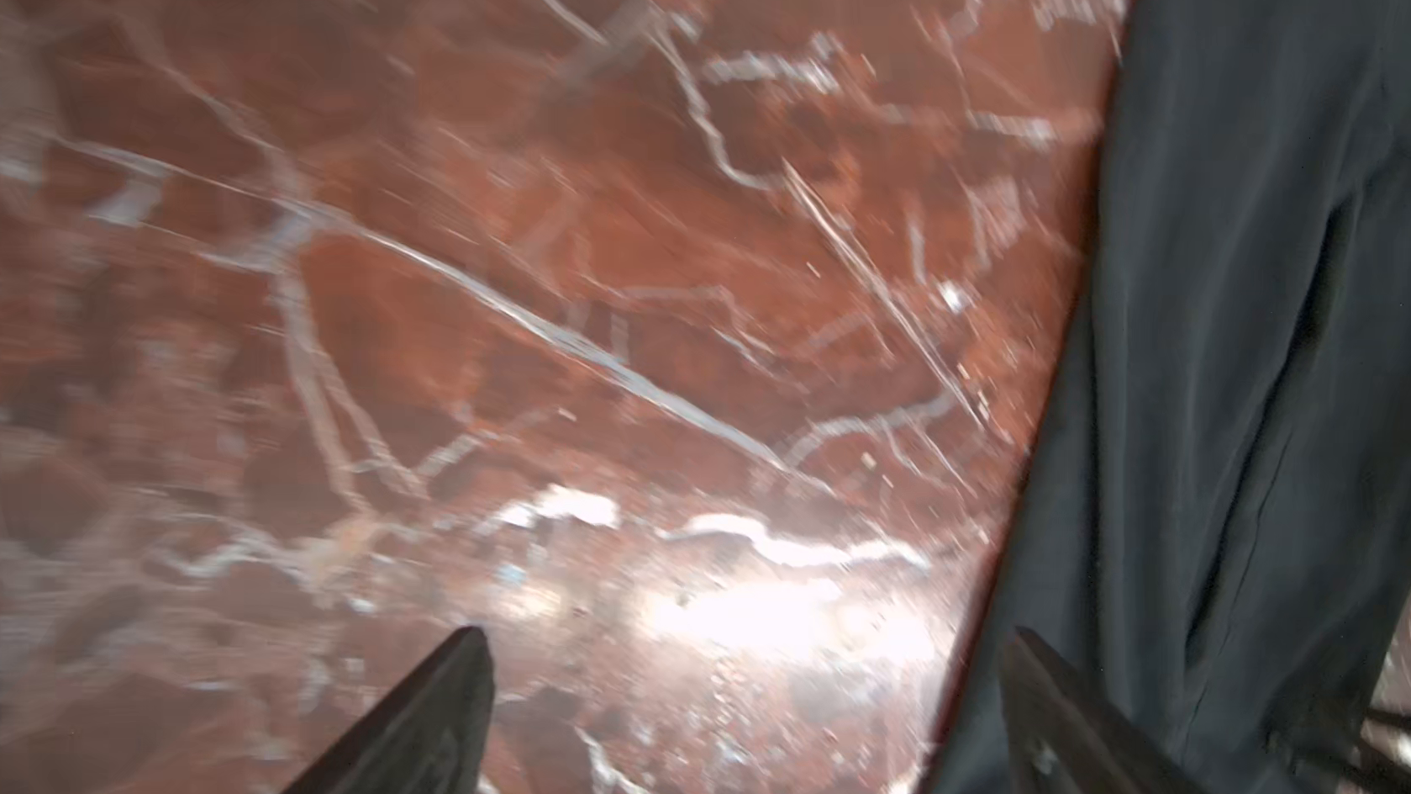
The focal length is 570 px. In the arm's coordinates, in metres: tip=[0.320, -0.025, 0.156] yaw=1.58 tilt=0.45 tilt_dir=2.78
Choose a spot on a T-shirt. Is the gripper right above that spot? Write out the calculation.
T-shirt: pixel (1302, 276)
Going straight down, the gripper lands at: (684, 452)
Offset right in the image ≈ 0.312 m
Offset up in the image ≈ 0.071 m
Image right, in the arm's axes = (cos(yaw), sin(yaw)) = (cos(1.58), sin(1.58)) = (-0.009, 1.000)
Image up, in the arm's axes = (-sin(yaw), cos(yaw)) = (-1.000, -0.009)
Move = offset right * image right + offset up * image up = 0.312 * (-0.009, 1.000) + 0.071 * (-1.000, -0.009) = (-0.074, 0.311) m
Goal = tip + move = (0.320, -0.025) + (-0.074, 0.311) = (0.246, 0.286) m
Distance to move = sqrt((-0.074)^2 + 0.311^2) = 0.320 m
Lined up (within 0.02 m)? 0.320 >= 0.02, so no
